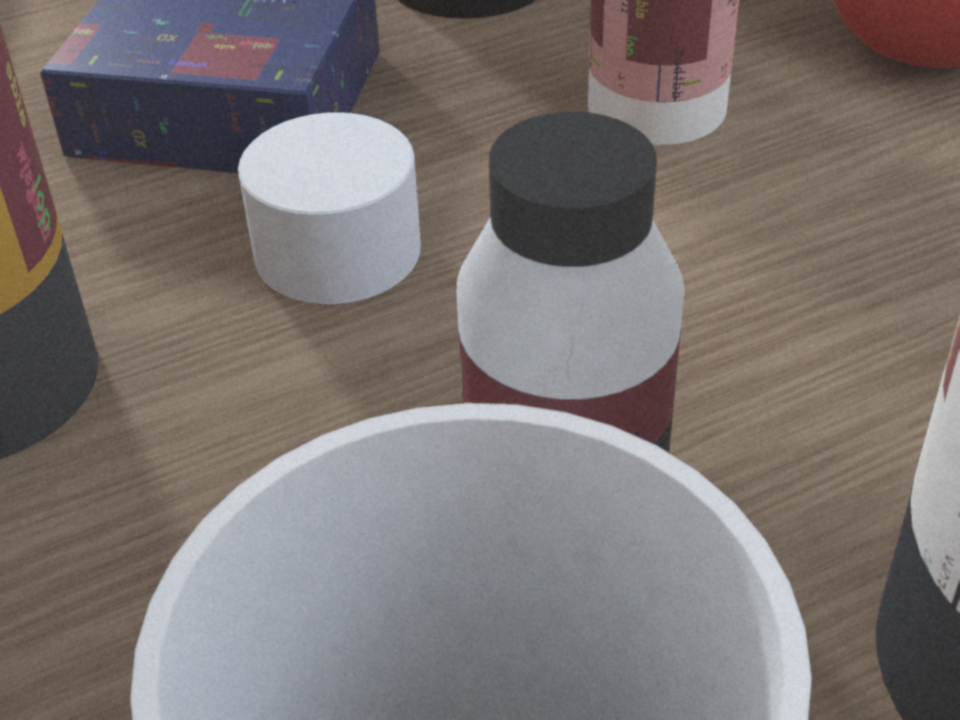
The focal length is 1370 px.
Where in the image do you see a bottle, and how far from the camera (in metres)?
(573, 279), 0.244 metres

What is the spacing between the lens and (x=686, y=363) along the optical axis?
0.344 m

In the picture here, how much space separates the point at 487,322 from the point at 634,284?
0.028 m

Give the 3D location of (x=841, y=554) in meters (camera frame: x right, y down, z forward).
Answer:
(0.079, 0.042, 0.298)

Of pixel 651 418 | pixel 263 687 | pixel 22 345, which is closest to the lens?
pixel 263 687

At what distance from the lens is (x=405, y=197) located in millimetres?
357

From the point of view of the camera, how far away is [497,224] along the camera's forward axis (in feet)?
0.810

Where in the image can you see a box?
(203, 76)

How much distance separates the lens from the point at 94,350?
0.347 m

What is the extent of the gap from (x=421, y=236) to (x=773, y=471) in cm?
12.4

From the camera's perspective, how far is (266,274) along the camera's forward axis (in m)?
0.368

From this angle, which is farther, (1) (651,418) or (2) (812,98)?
(2) (812,98)

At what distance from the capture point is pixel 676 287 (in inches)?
10.17

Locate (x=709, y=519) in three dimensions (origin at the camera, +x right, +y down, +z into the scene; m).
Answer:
(0.030, 0.021, 0.178)

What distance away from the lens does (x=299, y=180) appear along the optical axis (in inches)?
13.94

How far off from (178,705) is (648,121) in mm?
279

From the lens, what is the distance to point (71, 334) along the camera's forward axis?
1.079ft

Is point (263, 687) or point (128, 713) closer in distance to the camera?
point (263, 687)

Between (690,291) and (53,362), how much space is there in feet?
0.535
